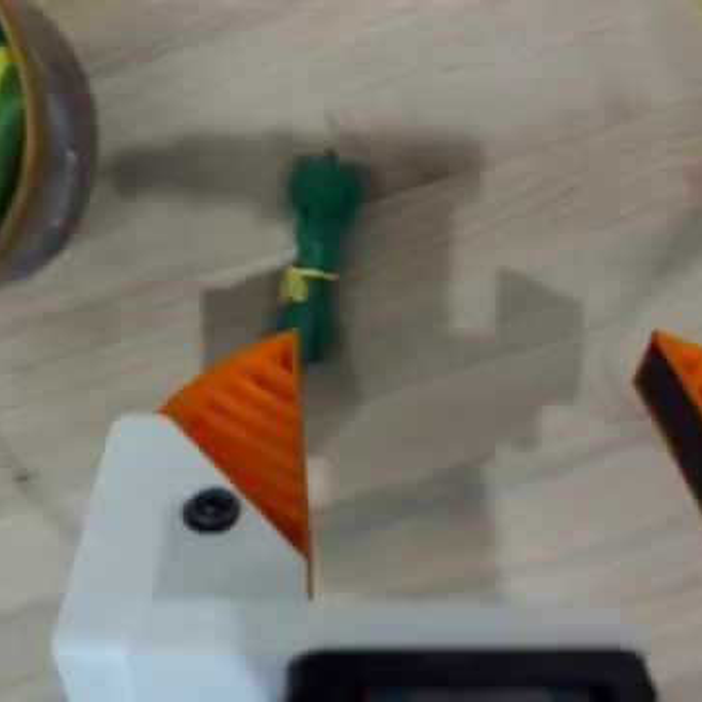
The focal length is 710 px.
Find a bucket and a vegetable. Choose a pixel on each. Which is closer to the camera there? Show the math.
Bucket: at (45, 145), depth ≈ 26.0 cm
Vegetable: at (318, 242), depth ≈ 32.5 cm
Comparison: 26.0 < 32.5
Answer: bucket
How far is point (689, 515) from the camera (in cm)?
35.7
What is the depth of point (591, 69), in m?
0.343
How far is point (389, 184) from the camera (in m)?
0.344
